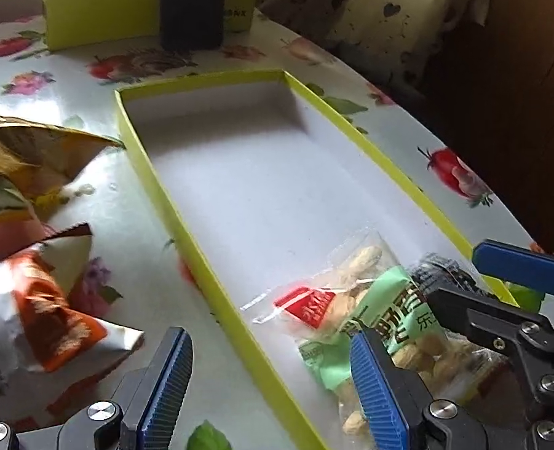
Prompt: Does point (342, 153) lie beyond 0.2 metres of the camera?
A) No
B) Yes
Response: B) Yes

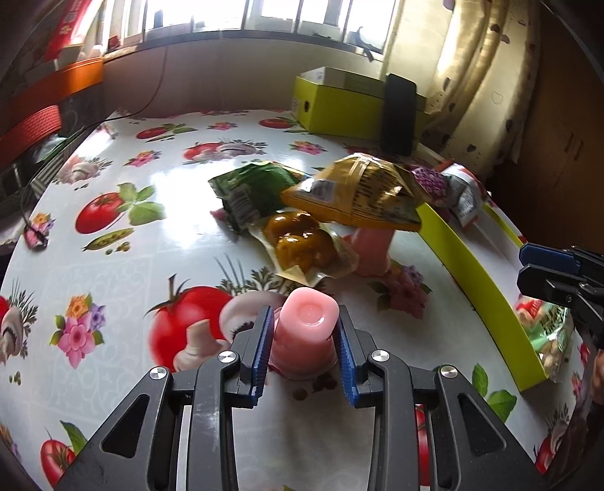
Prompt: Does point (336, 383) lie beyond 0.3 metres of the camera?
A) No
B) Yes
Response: A) No

